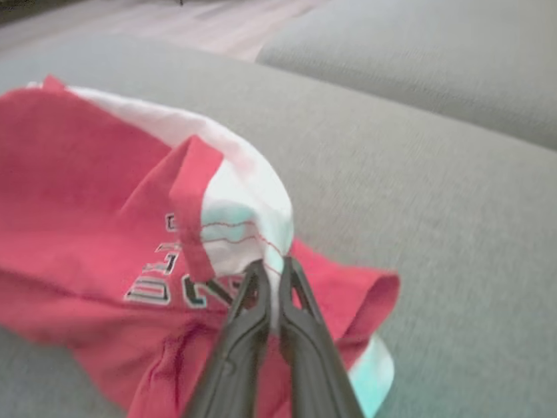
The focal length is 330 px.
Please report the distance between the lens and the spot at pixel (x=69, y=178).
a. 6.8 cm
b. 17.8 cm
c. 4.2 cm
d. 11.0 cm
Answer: b
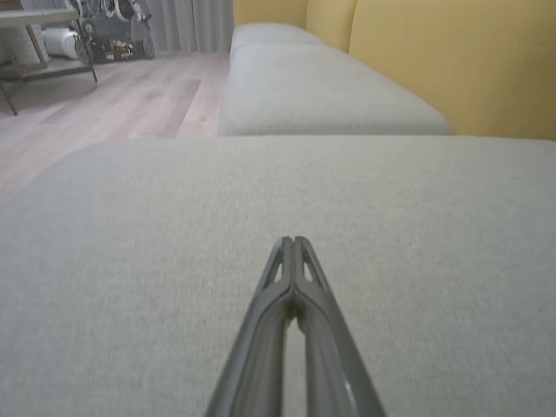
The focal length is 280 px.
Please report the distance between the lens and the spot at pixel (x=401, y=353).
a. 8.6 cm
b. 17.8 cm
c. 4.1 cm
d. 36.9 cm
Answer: b
